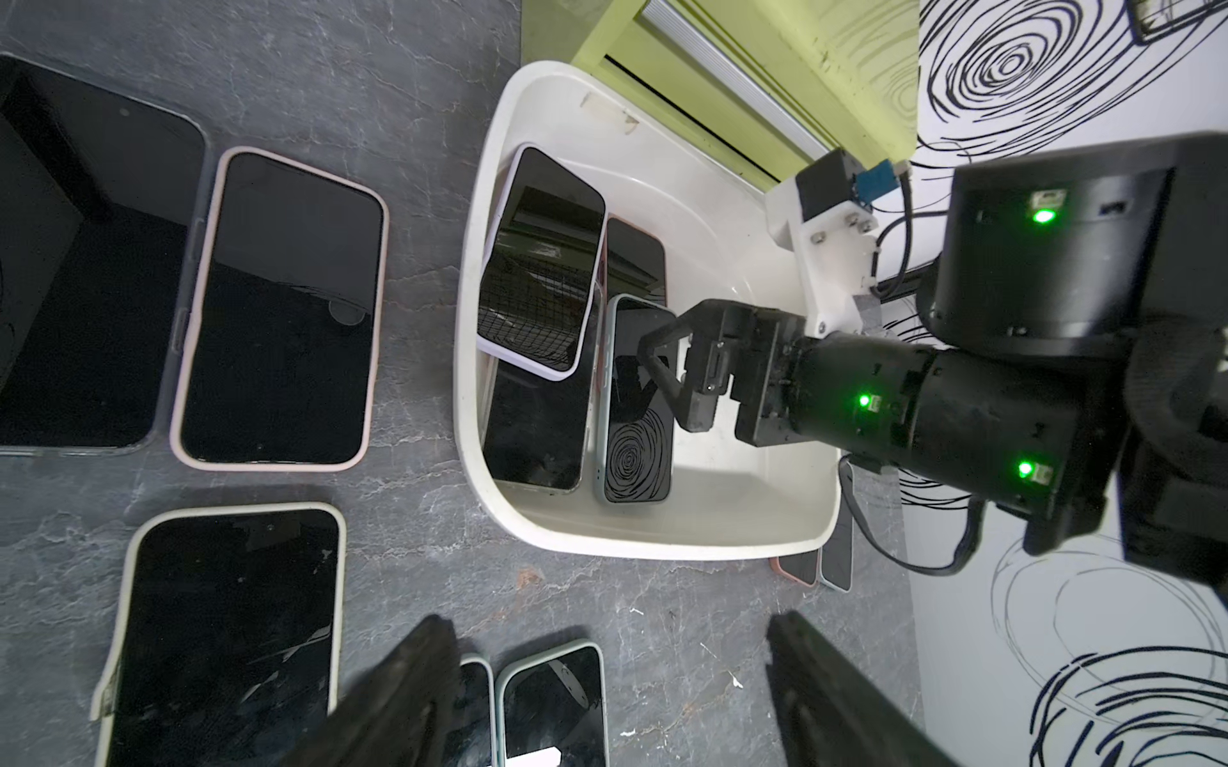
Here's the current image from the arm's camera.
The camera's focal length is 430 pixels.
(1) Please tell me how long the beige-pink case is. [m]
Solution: 0.153 m
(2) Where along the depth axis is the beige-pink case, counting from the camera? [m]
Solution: 0.214 m
